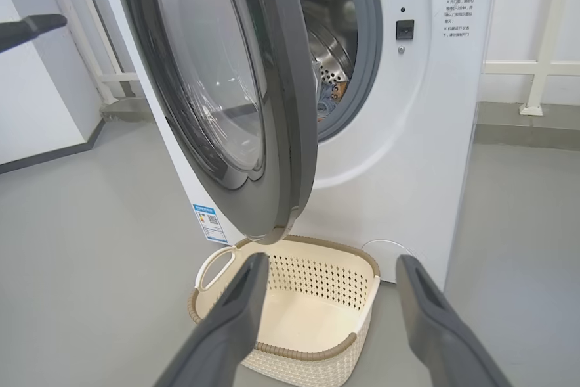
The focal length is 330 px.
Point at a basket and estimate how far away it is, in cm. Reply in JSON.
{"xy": [323, 280], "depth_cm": 59.9}
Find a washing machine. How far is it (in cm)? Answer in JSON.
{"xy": [297, 121], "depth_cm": 23.7}
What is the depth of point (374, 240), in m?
0.568
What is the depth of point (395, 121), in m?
0.447
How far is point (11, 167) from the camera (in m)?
1.424
